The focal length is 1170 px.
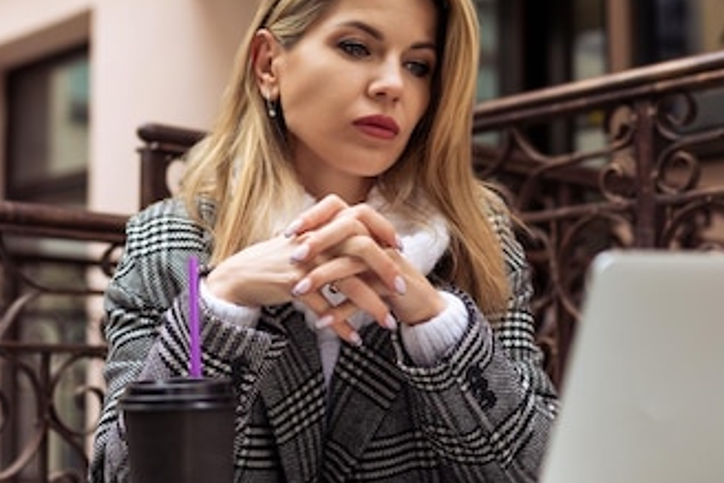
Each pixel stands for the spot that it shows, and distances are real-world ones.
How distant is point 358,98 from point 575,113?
91 cm

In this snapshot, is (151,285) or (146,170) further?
(146,170)

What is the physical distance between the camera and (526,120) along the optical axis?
7.08 ft

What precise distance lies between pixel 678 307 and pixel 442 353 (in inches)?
23.1

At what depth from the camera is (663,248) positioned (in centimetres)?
206

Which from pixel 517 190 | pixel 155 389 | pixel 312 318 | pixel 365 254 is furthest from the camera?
pixel 517 190

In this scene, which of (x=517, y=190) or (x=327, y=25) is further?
(x=517, y=190)

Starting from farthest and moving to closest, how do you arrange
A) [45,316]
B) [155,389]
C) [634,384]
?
[45,316], [155,389], [634,384]

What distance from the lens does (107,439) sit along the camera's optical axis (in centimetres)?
113

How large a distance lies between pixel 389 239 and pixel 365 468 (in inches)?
12.7

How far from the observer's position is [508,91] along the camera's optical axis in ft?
11.0

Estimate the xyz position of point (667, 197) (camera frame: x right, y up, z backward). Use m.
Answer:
(0.53, 0.08, -2.06)

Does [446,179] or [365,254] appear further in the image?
[446,179]

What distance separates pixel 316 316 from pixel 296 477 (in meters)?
0.20

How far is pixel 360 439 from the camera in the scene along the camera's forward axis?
4.10ft

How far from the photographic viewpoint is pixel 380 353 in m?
1.25

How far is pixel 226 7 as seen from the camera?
3.99m

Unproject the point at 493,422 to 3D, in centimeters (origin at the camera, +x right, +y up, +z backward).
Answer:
(13, -18, -114)

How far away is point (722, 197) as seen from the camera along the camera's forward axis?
1995 mm

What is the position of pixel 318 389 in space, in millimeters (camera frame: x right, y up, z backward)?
(-45, -155, -1223)

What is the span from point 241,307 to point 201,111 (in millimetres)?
3015

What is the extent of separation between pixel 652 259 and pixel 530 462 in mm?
699

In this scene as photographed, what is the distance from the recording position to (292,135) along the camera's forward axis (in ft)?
4.49
